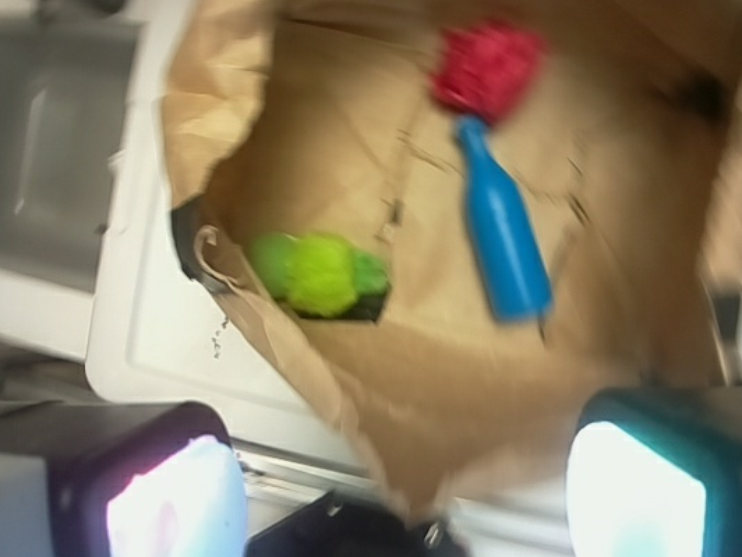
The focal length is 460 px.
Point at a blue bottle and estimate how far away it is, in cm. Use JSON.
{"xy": [515, 275], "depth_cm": 24.4}
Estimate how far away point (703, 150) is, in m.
0.242
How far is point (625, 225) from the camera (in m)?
0.264
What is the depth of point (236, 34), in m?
0.168
